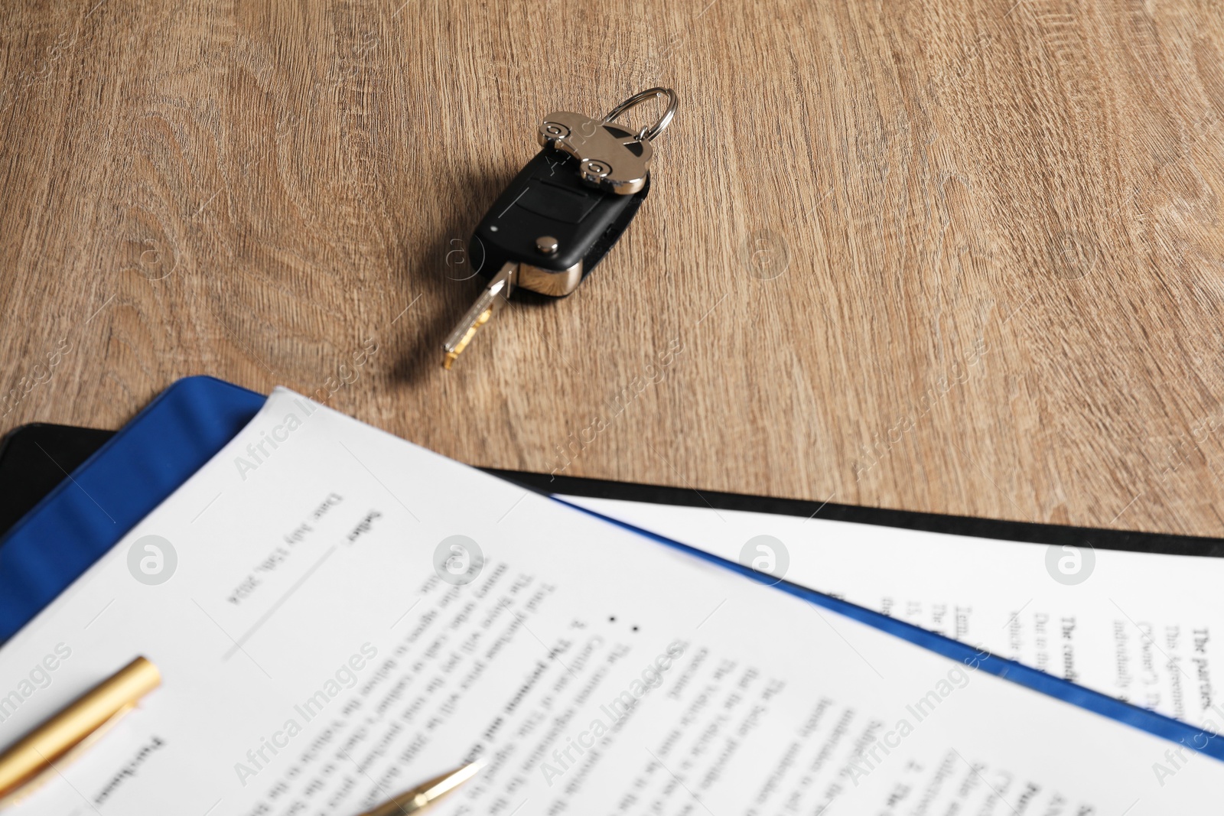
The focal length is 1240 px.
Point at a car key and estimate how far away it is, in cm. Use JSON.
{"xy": [560, 210], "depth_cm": 38.5}
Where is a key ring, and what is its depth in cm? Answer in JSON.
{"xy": [642, 98], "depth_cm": 42.6}
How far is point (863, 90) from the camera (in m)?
0.464
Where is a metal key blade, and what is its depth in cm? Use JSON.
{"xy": [480, 312], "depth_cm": 36.8}
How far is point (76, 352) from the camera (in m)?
0.379
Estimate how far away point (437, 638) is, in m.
0.324
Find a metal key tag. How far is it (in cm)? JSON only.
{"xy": [609, 143], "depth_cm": 39.9}
